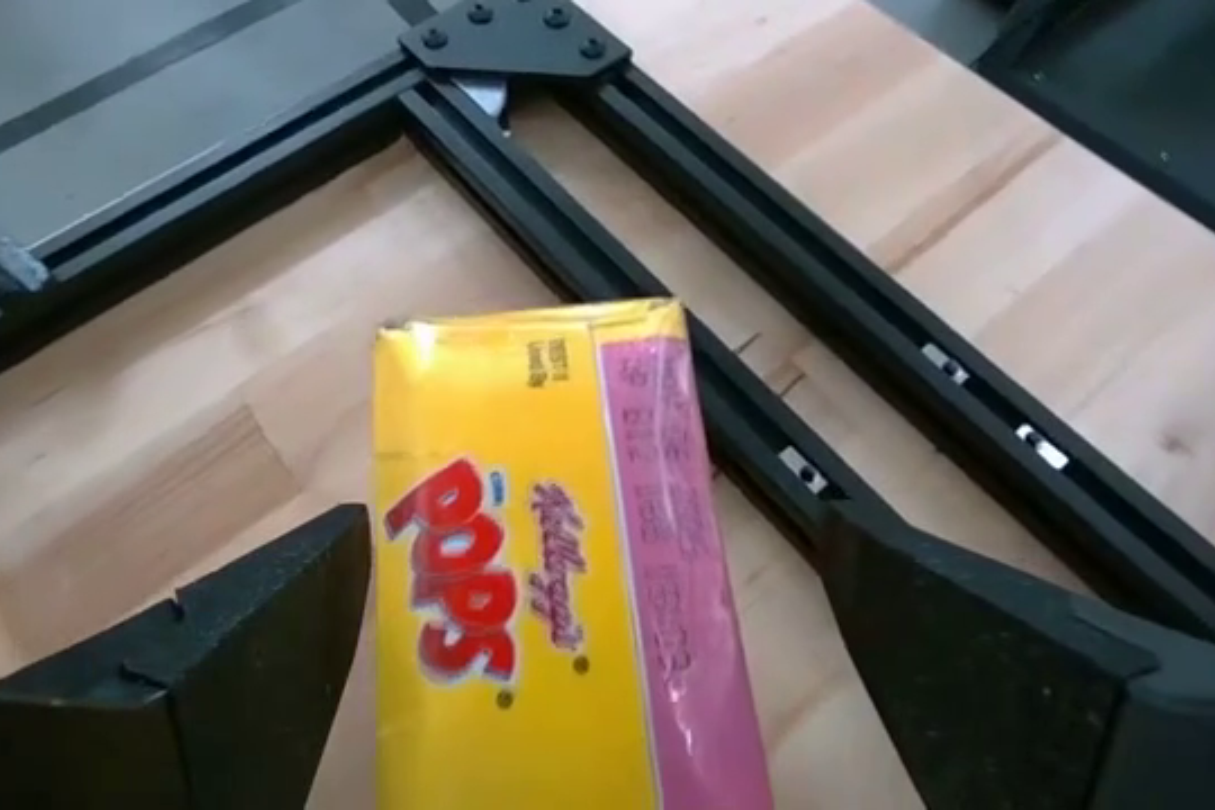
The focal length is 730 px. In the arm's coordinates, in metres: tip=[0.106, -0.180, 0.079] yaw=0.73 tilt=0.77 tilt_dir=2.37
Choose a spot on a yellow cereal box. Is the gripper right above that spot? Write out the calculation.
Yellow cereal box: at (568, 685)
Going straight down, the gripper lands at: (602, 529)
Error right in the image ≈ -0.005 m
Error up in the image ≈ -0.024 m
Image right, in the arm's axes = (cos(yaw), sin(yaw)) = (cos(0.73), sin(0.73)) = (0.745, 0.667)
Image up, in the arm's axes = (-sin(yaw), cos(yaw)) = (-0.667, 0.745)
Move = error right · image right + error up · image up = -0.005 · (0.745, 0.667) + (-0.024) · (-0.667, 0.745) = (0.012, -0.021) m
Target = tip + move = (0.106, -0.180) + (0.012, -0.021) = (0.118, -0.201) m
Length of the move = √(0.012² + (-0.021)²) = 0.024 m
Lined up (within 0.02 m)? 0.024 ≥ 0.02, so no
